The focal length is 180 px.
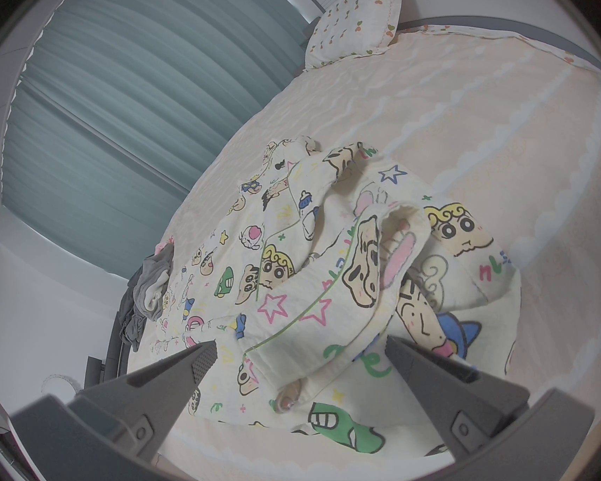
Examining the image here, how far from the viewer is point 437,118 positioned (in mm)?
144

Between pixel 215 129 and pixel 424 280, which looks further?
pixel 215 129

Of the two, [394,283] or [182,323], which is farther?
[182,323]

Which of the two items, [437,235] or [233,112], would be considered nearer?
[437,235]

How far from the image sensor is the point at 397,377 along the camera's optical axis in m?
0.069

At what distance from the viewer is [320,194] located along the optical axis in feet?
0.531

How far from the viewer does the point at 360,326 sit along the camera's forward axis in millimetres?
93

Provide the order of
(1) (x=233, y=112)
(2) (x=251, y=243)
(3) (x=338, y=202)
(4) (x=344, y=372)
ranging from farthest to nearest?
(1) (x=233, y=112) > (2) (x=251, y=243) > (3) (x=338, y=202) > (4) (x=344, y=372)

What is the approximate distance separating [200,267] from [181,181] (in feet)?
5.054

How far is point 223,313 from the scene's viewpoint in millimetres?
214

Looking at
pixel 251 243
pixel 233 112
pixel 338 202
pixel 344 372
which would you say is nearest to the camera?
pixel 344 372

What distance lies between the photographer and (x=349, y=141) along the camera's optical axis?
8.65 inches

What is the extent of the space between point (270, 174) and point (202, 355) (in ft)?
0.943

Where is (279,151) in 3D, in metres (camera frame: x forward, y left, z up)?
(0.325, 0.038, 0.168)

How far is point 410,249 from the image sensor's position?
3.70 inches

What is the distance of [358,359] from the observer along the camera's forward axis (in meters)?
0.088

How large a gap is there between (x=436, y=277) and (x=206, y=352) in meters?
0.134

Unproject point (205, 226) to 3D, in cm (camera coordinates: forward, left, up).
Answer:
(45.1, 25.3, 4.1)

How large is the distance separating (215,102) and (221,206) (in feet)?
4.136

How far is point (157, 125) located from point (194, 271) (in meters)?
1.494

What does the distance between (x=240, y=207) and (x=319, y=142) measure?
0.535 feet

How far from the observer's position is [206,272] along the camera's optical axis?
285 mm

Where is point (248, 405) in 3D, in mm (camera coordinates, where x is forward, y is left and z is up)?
(114, 43, -137)
